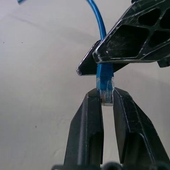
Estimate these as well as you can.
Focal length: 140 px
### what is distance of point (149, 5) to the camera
roughly 2.5 in

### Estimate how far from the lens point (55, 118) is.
roughly 6.6 in

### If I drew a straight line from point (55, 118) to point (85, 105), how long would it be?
roughly 4.1 in

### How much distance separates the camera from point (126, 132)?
roughly 2.4 in

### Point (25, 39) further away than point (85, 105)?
yes

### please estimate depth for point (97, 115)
roughly 2.6 in

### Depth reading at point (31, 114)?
roughly 6.6 in

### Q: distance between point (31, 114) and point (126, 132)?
roughly 5.3 in

